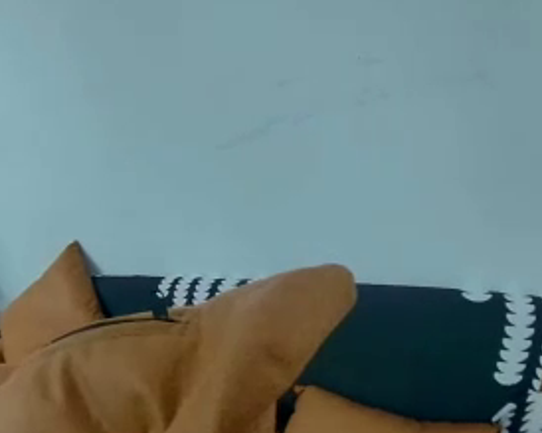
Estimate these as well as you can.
nearer of pixel (446, 252) and pixel (208, 139): pixel (446, 252)
pixel (139, 289) distance to camera: 76.0cm
pixel (157, 113) depth estimate: 60.4cm
nearer the camera, pixel (438, 171) or pixel (26, 319): pixel (438, 171)
